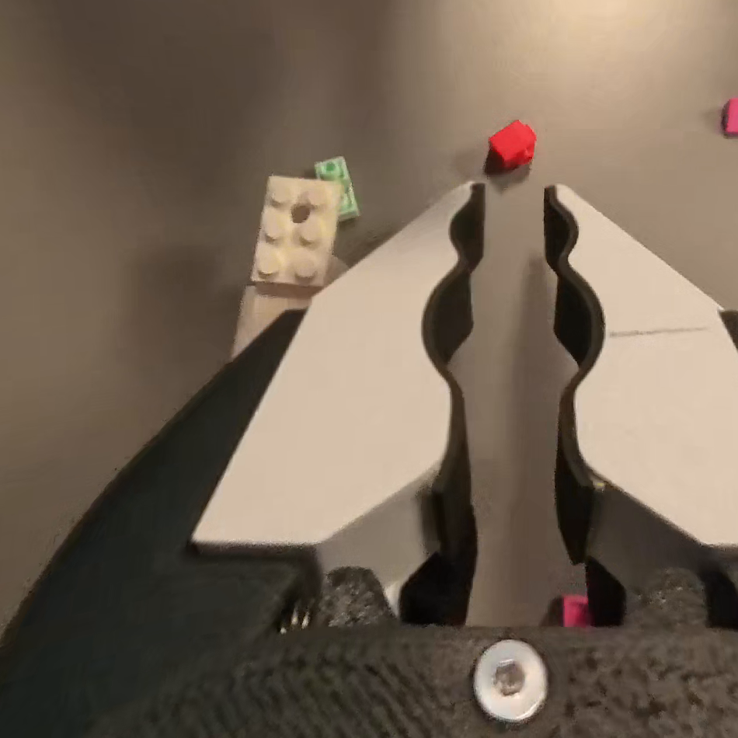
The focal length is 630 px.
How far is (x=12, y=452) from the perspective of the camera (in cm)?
18.4

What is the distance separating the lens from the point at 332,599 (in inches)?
2.62

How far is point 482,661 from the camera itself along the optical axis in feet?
0.186

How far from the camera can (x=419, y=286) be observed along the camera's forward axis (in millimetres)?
101

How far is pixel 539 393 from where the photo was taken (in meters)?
0.156

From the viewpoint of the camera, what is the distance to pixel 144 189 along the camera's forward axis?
0.180 metres

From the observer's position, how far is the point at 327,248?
5.59 inches

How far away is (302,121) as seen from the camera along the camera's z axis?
171 millimetres

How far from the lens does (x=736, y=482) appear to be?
0.217ft
